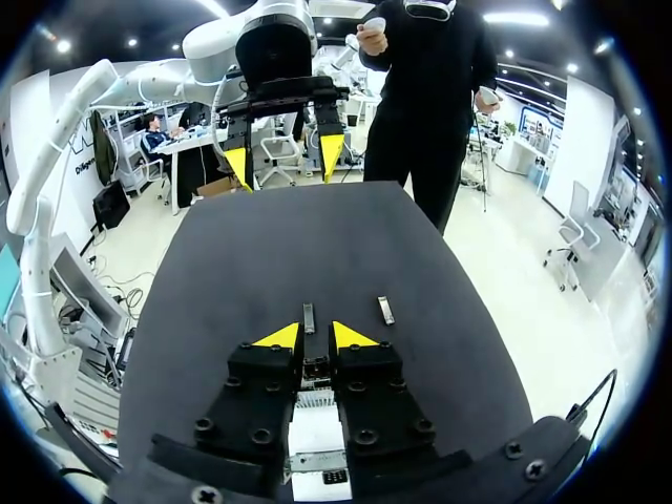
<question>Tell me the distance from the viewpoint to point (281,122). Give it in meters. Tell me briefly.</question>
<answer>Its depth is about 2.27 metres.</answer>
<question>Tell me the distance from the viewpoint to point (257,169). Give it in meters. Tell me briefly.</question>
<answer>Its depth is about 2.32 metres.</answer>
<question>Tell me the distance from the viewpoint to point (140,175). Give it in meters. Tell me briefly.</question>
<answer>Its depth is about 2.49 metres.</answer>
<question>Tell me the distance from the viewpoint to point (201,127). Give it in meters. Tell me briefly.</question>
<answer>Its depth is about 1.74 metres.</answer>
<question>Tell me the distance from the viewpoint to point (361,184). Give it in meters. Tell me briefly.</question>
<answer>Its depth is about 0.65 metres.</answer>
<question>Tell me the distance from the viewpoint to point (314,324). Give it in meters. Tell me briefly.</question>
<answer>Its depth is about 0.33 metres.</answer>
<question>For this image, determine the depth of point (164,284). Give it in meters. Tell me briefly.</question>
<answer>It's about 0.39 metres away.</answer>
